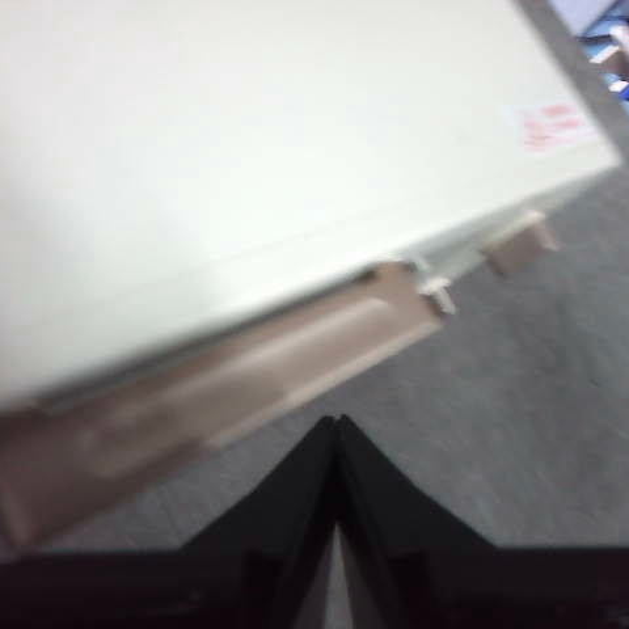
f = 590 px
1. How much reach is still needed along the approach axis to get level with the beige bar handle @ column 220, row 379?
1.3 in
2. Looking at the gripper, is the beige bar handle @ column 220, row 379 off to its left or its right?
left
